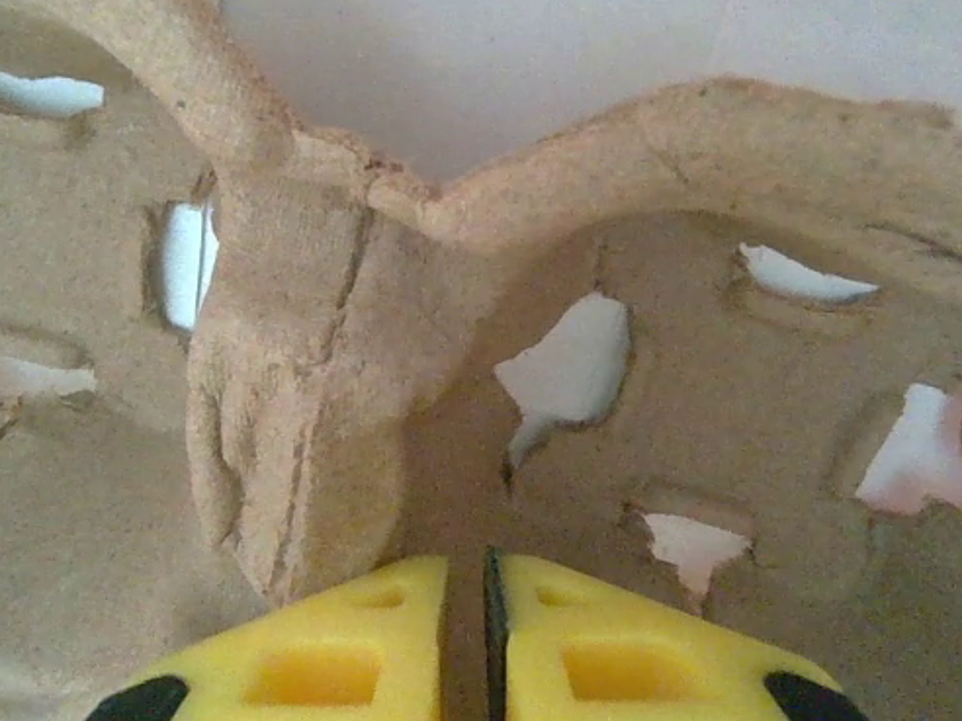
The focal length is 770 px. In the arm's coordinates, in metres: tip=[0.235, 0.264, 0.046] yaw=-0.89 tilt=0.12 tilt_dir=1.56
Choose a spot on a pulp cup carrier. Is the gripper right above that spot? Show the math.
Pulp cup carrier: pixel (722, 381)
Where the gripper would land: (484, 479)
Error right in the picture ≈ 0.034 m
Error up in the picture ≈ 0.015 m
Picture right, in the arm's axes = (cos(yaw), sin(yaw)) = (cos(-0.89), sin(-0.89)) = (0.629, -0.777)
Picture up, in the arm's axes = (-sin(yaw), cos(yaw)) = (0.777, 0.629)
Move = error right * picture right + error up * picture up = 0.034 * (0.629, -0.777) + 0.015 * (0.777, 0.629) = (0.033, -0.017) m
Goal = tip + move = (0.235, 0.264) + (0.033, -0.017) = (0.268, 0.247) m
Distance to move = sqrt(0.033^2 + (-0.017)^2) = 0.037 m
Lined up (within 0.02 m)? 0.037 >= 0.02, so no
